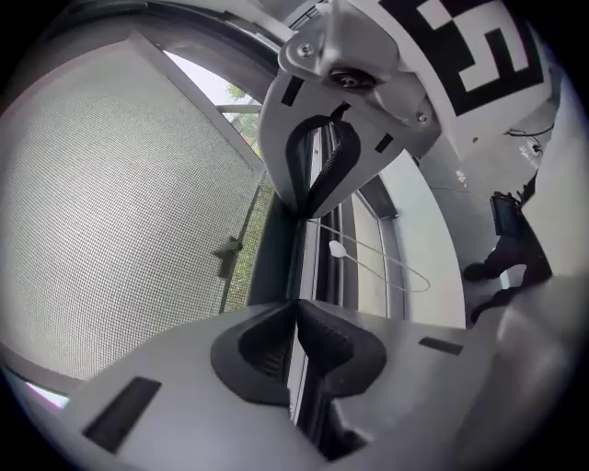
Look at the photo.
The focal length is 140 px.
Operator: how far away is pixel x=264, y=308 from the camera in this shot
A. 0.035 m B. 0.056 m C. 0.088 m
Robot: C
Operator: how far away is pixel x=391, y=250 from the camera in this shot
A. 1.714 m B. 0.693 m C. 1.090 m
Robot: B
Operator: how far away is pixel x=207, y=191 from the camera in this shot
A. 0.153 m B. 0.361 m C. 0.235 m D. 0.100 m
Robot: B
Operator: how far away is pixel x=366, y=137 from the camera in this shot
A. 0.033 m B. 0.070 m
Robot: B
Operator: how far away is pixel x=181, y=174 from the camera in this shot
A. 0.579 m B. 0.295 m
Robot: B
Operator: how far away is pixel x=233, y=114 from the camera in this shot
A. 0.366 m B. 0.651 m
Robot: A
